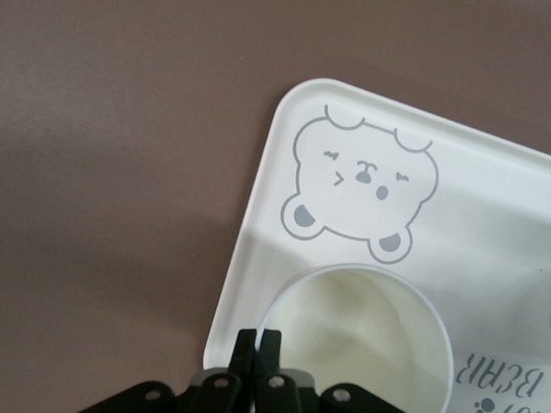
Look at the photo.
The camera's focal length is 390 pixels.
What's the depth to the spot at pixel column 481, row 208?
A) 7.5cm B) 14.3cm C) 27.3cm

C

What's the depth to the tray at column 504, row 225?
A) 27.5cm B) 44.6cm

A

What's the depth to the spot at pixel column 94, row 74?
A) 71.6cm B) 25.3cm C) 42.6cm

B

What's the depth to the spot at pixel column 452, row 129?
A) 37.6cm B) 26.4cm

B

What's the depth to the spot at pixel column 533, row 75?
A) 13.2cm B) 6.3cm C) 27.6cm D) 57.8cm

C

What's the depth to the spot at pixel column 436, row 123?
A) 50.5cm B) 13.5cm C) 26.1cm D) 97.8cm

C

